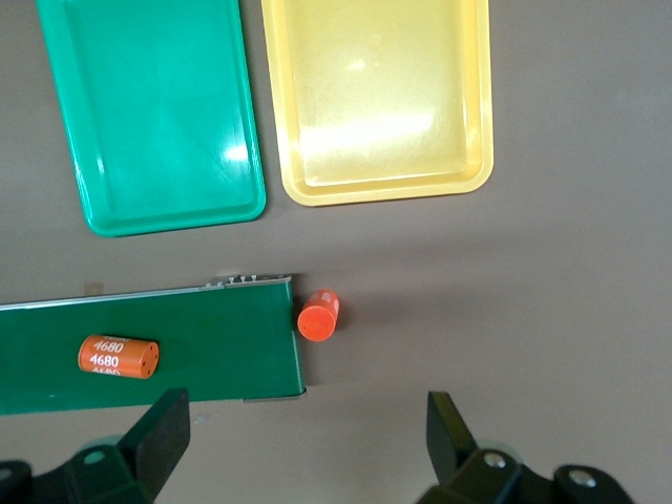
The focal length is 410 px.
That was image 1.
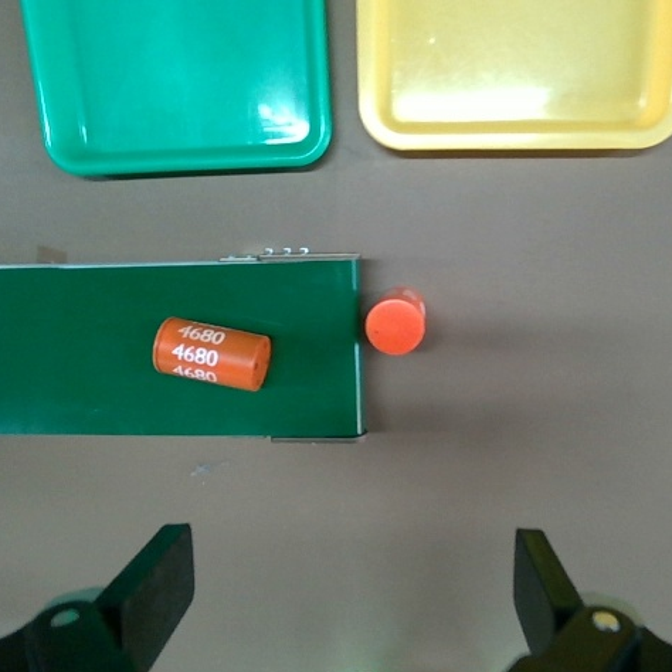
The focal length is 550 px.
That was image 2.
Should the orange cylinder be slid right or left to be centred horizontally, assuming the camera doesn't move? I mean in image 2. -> right
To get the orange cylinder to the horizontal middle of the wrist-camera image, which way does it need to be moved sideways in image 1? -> right
